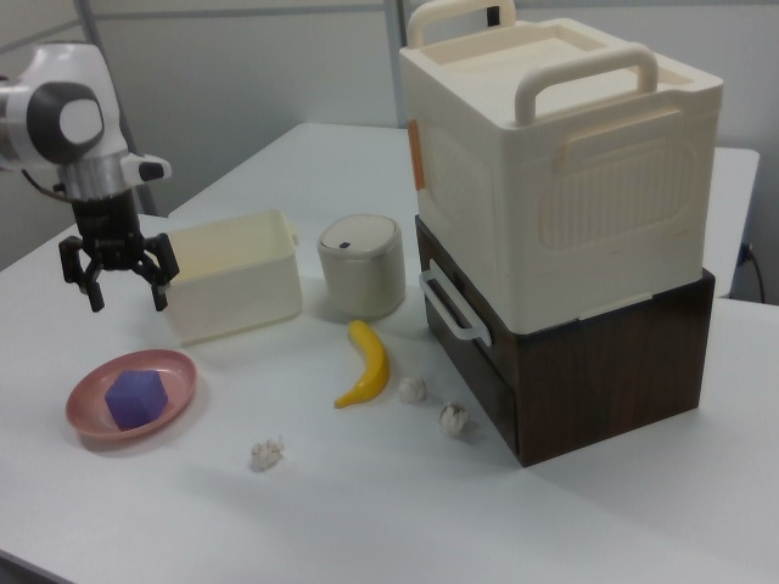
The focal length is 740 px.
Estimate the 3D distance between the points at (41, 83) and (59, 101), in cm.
3.0
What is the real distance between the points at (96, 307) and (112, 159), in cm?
22.1
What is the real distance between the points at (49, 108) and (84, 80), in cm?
8.3
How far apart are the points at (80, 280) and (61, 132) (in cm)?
26.5
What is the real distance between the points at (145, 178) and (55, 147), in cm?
15.4
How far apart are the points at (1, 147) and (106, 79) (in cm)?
15.6
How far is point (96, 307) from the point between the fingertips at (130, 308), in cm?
4.6
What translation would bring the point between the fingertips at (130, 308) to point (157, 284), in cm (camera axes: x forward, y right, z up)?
-3.7, 4.8, 3.3
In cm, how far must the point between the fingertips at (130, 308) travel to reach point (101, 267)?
7.1
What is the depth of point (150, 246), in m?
0.96
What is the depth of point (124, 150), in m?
0.92
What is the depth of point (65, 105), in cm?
79.6
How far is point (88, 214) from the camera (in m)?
0.92
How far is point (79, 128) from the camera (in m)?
0.82
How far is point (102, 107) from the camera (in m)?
0.88
